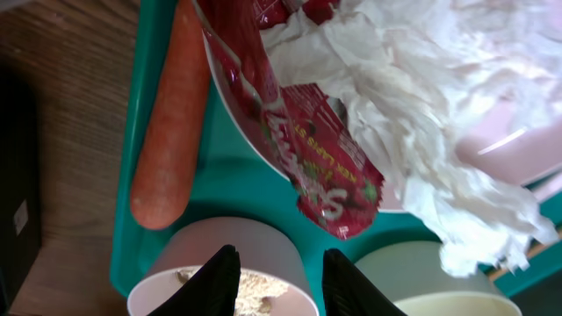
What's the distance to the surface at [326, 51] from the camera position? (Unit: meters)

The camera is 0.110 m from the surface at [326, 51].

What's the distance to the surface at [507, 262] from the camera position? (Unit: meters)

The camera is 0.132 m from the surface at [507, 262].

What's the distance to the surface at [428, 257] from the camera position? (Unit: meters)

The camera is 0.188 m from the surface at [428, 257].

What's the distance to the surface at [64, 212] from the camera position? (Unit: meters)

The camera is 0.197 m from the surface at [64, 212].

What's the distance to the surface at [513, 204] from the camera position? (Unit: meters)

The camera is 0.119 m from the surface at [513, 204].

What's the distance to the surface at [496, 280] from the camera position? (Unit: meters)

The camera is 0.231 m from the surface at [496, 280].

